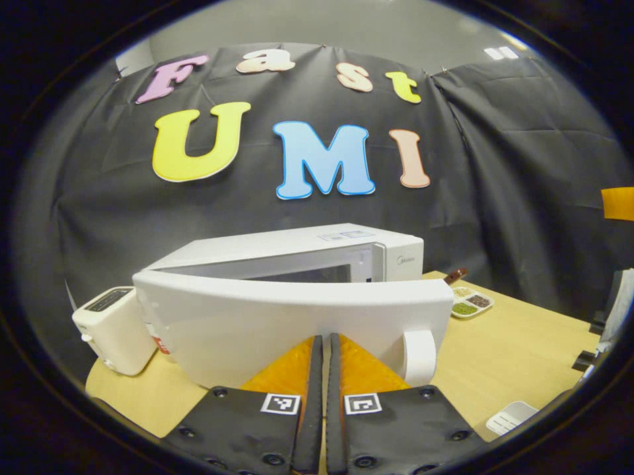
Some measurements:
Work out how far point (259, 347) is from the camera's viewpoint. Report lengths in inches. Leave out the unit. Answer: 5.6
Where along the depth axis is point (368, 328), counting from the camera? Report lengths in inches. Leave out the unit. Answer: 5.3
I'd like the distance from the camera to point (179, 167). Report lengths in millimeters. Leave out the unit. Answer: 528
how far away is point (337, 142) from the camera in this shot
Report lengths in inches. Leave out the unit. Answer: 27.6
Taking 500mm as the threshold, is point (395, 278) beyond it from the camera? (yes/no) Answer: No.
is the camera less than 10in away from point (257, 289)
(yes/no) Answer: Yes.
